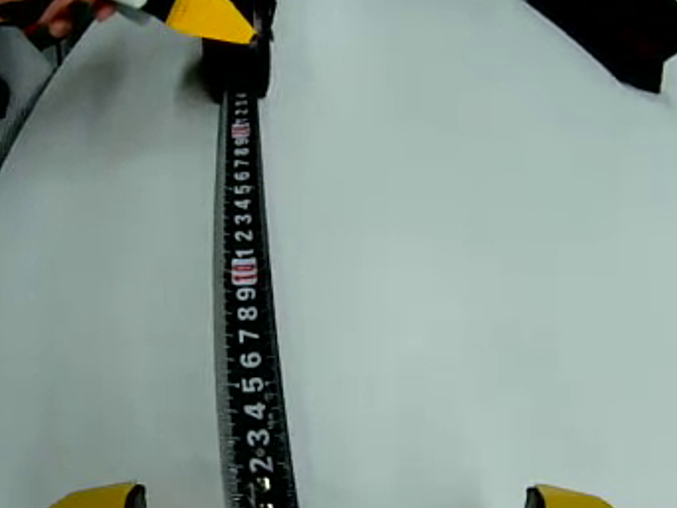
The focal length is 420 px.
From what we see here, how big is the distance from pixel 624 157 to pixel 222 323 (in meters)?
0.309

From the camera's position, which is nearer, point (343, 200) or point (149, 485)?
point (149, 485)

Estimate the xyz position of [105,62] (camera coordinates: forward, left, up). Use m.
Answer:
(0.308, 0.207, 0.177)

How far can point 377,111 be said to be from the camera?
26.4 cm

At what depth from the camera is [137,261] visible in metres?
0.190

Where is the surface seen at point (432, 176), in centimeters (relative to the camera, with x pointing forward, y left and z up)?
(23.2, -5.3, 4.4)

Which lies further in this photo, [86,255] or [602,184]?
[602,184]

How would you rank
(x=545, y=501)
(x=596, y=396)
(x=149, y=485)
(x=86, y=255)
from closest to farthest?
(x=545, y=501) < (x=149, y=485) < (x=596, y=396) < (x=86, y=255)

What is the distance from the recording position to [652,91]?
35.1cm

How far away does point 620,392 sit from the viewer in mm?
164

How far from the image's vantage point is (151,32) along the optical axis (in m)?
0.339

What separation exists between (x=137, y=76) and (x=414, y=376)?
302mm

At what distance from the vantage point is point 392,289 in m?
0.189

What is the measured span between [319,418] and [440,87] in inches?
9.60

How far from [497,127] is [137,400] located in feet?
0.879

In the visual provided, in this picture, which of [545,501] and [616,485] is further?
[616,485]

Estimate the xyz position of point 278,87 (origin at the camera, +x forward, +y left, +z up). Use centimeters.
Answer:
(27.6, 4.2, 11.7)

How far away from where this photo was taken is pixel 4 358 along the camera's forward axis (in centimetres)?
15.3

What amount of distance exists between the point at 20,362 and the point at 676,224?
0.415 meters

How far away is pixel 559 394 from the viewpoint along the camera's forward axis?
0.536 ft

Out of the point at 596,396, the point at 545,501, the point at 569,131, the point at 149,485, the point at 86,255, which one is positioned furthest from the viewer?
the point at 569,131

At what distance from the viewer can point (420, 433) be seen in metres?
0.152

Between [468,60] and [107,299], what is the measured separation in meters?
0.319
